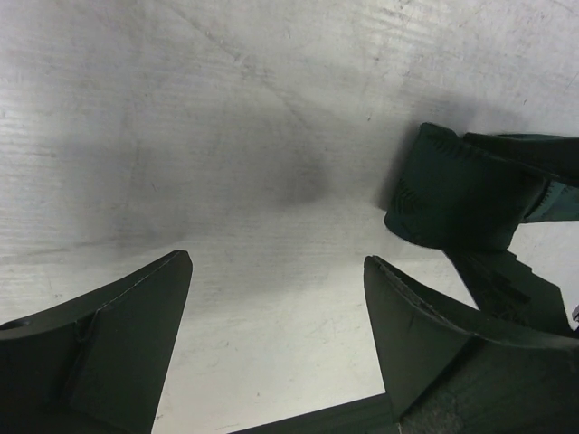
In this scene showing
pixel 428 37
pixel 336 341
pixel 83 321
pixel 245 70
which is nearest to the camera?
pixel 83 321

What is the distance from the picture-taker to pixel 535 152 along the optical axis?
0.15 meters

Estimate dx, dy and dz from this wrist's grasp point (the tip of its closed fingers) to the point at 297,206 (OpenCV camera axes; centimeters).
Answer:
(1.0, -2.4, 2.9)

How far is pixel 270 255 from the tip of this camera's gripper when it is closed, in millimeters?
40

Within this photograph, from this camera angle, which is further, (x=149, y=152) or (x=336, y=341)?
(x=336, y=341)

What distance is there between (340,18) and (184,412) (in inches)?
9.51

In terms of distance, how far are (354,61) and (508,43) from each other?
90 mm

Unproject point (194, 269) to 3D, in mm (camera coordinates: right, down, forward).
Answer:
(-45, 24, 174)

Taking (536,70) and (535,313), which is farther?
(536,70)

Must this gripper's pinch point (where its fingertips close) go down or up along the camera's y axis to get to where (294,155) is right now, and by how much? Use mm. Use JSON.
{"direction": "up", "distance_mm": 47}

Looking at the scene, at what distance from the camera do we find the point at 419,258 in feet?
0.80

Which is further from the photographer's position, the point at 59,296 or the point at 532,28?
the point at 532,28

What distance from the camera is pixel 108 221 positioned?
0.474 feet

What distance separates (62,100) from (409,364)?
0.13m

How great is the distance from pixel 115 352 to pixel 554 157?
0.552 ft

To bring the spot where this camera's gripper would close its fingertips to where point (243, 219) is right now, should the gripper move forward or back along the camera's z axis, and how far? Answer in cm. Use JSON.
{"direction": "forward", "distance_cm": 2.1}

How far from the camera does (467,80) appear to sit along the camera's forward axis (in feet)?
0.58

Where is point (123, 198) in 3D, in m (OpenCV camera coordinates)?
(-0.066, -0.009, 0.142)

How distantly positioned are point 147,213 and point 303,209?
0.07 meters

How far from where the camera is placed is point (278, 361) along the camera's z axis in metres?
0.24

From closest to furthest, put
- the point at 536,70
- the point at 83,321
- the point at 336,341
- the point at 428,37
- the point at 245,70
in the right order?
the point at 83,321
the point at 245,70
the point at 428,37
the point at 536,70
the point at 336,341

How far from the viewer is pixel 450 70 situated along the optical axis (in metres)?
0.17

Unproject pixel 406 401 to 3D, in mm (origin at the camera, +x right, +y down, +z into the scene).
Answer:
(32, 49, 95)

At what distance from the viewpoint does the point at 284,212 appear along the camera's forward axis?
177 millimetres

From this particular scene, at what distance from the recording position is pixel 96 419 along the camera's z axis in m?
0.08

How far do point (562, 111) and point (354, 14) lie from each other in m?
0.17

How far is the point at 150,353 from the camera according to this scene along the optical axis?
4.30 inches
